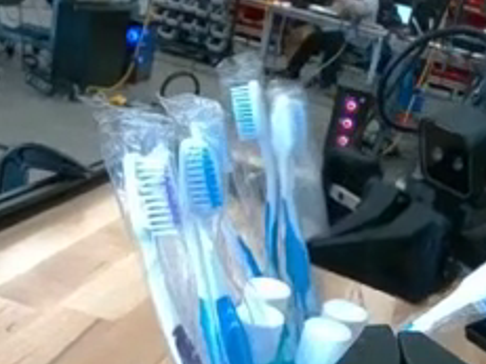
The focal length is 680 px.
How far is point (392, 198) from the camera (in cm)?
42.7
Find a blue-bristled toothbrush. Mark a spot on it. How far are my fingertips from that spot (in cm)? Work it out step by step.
Where the fingertips would meet: at (397, 357), depth: about 11.0 cm
Blue-bristled toothbrush: at (289, 125), depth: about 35.7 cm
Forward = object depth - fingertip depth = 35.7 - 11.0 = 24.7 cm
Right of the fingertips: about -3.4 cm
Down from the fingertips: about -7.8 cm
Straight-line distance = sqrt(forward^2 + right^2 + down^2) = sqrt(24.7^2 + (-3.4)^2 + (-7.8)^2) = 26.1 cm
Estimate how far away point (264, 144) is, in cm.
35.9
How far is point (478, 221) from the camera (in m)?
0.417
